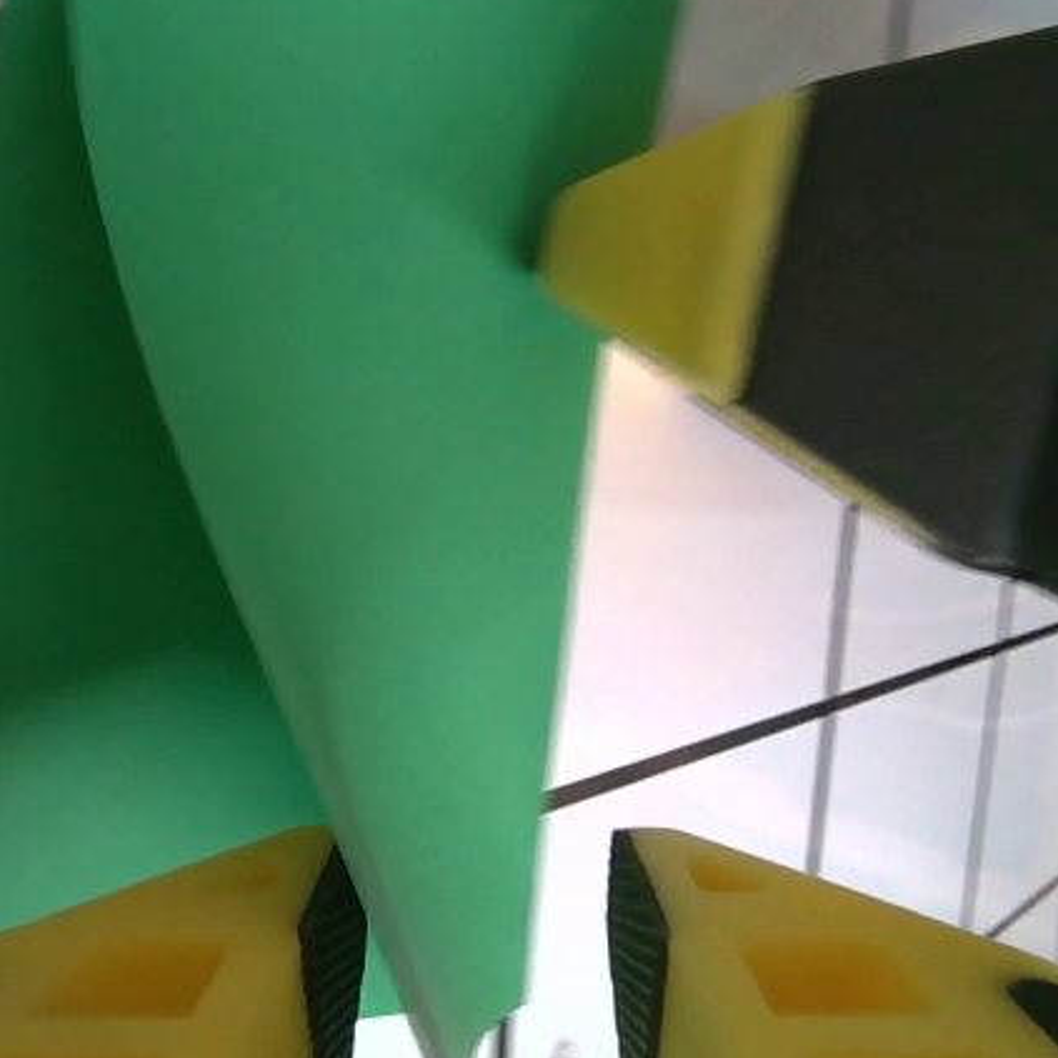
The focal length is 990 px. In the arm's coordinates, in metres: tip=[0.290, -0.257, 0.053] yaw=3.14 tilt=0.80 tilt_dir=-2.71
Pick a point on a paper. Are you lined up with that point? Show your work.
Paper: pixel (331, 381)
Going straight down, the gripper lands at: (249, 741)
Error right in the picture ≈ 0.014 m
Error up in the picture ≈ 0.045 m
Picture right, in the arm's axes = (cos(yaw), sin(yaw)) = (cos(3.14), sin(3.14)) = (-1.000, 0.002)
Picture up, in the arm's axes = (-sin(yaw), cos(yaw)) = (-0.002, -1.000)
Move = error right · picture right + error up · picture up = 0.014 · (-1.000, 0.002) + 0.045 · (-0.002, -1.000) = (-0.014, -0.045) m
New position = tip + move = (0.290, -0.257) + (-0.014, -0.045) = (0.276, -0.302) m
Distance to move = √((-0.014)² + (-0.045)²) = 0.047 m
Lined up (within 0.02 m)? 0.047 ≥ 0.02, so no
